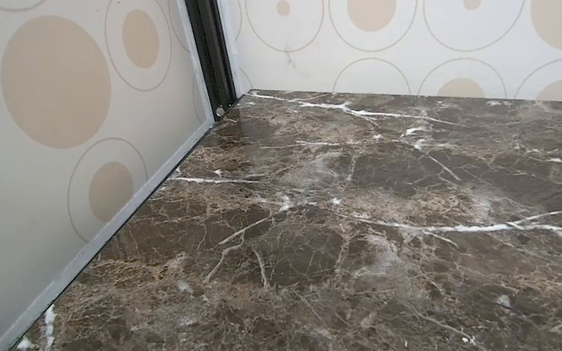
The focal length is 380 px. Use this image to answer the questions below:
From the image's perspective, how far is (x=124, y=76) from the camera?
409 mm

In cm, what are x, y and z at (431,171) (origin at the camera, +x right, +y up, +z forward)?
(13.5, 0.3, 33.1)

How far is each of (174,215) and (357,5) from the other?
310mm

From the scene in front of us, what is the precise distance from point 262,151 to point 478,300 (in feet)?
0.78

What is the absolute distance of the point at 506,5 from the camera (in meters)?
0.40

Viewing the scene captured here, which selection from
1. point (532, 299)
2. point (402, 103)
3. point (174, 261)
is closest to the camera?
point (532, 299)

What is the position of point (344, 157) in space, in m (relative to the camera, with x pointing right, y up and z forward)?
(0.063, 0.016, 0.366)

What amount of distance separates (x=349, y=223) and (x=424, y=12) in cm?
27.5

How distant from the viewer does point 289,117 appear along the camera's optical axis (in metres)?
0.45

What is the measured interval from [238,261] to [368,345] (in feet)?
0.36

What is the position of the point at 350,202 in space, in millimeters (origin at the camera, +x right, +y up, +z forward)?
(59, -21, 316)

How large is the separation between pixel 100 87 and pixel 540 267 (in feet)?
1.30

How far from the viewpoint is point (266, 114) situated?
0.46 m

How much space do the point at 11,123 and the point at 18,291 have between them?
126mm

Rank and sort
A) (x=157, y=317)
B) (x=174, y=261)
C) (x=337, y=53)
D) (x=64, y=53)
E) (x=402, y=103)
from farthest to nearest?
(x=337, y=53) → (x=402, y=103) → (x=64, y=53) → (x=174, y=261) → (x=157, y=317)

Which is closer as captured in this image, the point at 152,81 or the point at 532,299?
the point at 532,299

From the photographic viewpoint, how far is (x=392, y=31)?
17.69 inches

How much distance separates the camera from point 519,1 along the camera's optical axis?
0.39m

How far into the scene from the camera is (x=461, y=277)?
0.24 m

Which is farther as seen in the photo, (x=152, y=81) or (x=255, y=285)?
(x=152, y=81)

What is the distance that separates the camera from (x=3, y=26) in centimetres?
29.4

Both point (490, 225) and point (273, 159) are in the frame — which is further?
point (273, 159)

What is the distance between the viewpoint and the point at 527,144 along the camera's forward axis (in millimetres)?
342
